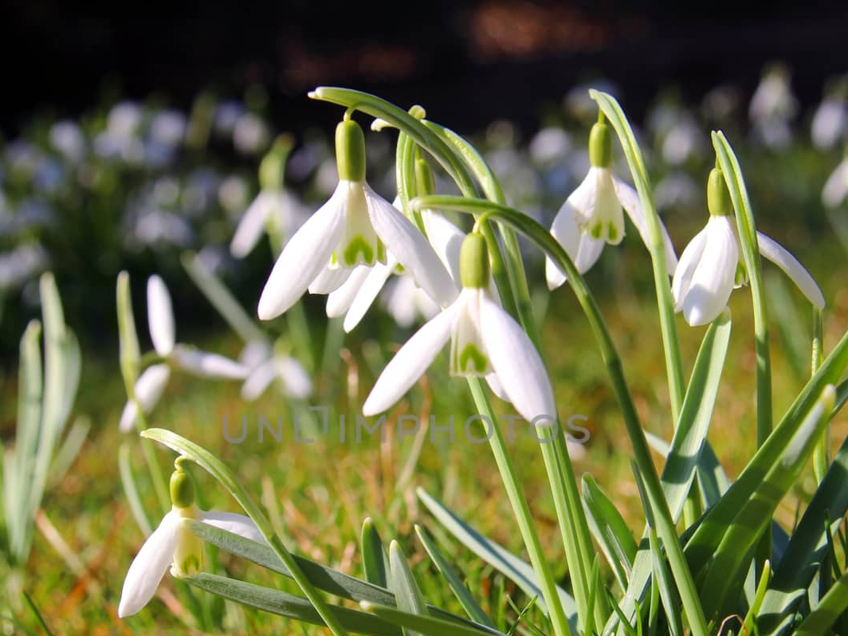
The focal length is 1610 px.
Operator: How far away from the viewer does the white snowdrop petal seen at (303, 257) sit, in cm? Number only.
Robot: 25.6
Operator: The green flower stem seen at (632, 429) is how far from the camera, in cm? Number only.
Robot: 25.4
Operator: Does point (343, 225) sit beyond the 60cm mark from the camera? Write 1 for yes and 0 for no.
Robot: 0
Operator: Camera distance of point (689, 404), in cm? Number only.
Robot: 28.1
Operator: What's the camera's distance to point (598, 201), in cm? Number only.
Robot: 27.8
